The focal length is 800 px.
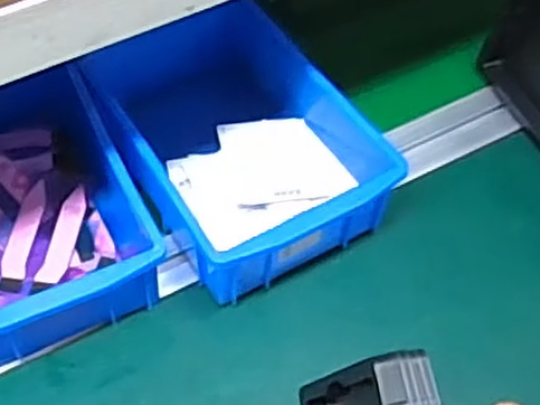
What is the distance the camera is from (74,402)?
446mm

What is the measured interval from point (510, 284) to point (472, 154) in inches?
3.89

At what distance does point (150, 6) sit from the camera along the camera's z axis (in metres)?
0.37

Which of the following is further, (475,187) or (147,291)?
(475,187)

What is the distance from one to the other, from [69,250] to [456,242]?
0.808 feet

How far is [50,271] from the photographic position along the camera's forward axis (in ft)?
1.58

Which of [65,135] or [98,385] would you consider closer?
[98,385]

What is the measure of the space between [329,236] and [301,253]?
2.1 centimetres

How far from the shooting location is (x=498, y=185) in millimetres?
560

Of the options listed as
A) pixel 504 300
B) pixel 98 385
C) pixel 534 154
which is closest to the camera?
pixel 98 385

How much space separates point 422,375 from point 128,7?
0.667ft

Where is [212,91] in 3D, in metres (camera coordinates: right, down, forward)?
(-0.041, -0.081, 0.581)

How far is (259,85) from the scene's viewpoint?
0.58 metres

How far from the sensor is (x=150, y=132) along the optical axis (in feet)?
1.88

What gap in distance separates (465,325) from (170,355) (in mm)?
178

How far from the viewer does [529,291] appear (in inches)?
20.15

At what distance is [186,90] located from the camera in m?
0.58

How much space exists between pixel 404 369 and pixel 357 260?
18.0 centimetres

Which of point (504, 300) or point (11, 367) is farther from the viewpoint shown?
point (504, 300)

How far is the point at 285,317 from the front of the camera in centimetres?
48.6

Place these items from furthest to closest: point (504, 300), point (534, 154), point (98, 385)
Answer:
point (534, 154) > point (504, 300) > point (98, 385)

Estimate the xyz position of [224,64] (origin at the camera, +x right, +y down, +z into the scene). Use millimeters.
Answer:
(-33, -100, 577)

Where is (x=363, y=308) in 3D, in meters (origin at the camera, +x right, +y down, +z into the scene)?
(0.056, 0.063, 0.492)
